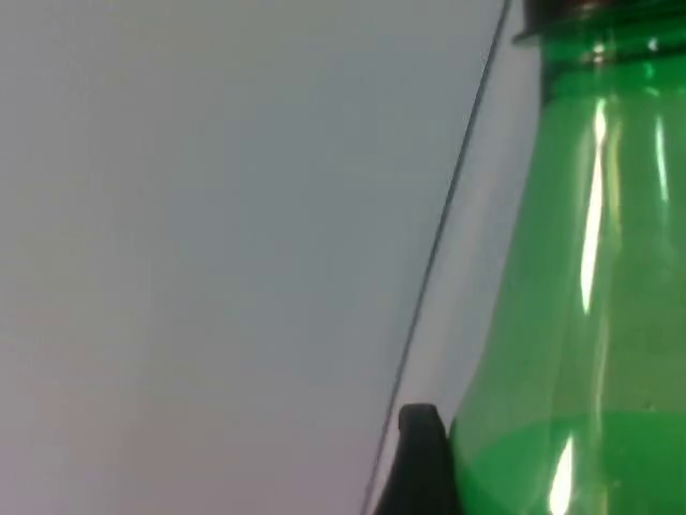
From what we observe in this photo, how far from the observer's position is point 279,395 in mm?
337

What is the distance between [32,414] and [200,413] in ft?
0.26

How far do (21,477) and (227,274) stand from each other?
161mm

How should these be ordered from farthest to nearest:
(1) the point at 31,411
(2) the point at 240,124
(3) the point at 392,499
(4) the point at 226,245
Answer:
(1) the point at 31,411
(4) the point at 226,245
(2) the point at 240,124
(3) the point at 392,499

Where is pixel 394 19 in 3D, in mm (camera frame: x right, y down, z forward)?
(18, -95, 253)

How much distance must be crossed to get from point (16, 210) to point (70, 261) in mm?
29

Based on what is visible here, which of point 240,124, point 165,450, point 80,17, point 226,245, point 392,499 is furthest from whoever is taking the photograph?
point 165,450

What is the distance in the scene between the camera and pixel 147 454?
344 millimetres

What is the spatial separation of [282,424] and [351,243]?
11.3 centimetres

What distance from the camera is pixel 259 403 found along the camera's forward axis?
33.8 cm

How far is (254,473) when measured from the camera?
14.36 inches

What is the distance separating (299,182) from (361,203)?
29 millimetres

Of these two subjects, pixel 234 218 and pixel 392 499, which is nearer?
pixel 392 499

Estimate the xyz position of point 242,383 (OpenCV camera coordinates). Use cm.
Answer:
(-5.2, 5.7, 32.8)

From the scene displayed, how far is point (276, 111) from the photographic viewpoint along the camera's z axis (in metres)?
0.26

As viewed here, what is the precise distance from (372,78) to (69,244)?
0.14 m

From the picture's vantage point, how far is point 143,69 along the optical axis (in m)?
0.24

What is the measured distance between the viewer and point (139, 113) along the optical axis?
25.2 cm

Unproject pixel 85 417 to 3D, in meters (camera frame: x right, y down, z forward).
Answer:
(-0.128, 0.072, 0.324)

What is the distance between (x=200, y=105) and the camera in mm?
254

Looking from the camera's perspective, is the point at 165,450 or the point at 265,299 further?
the point at 165,450

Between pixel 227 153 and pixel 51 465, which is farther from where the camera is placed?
pixel 51 465

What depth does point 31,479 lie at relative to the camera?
34.0 centimetres
